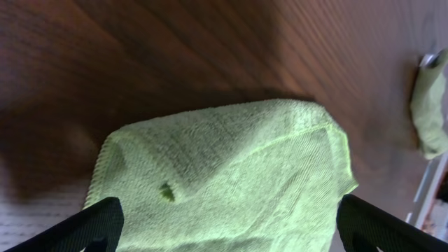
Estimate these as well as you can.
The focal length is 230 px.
(1) What lateral correction lines the TCP up with the cloth at [227, 177]? [millimetres] No need to be exact.
Solution: right: 2 mm
(2) Advance the TCP 130 mm along its approach direction: would it remain short of the cloth at [227, 177]? Yes or no?
Solution: no
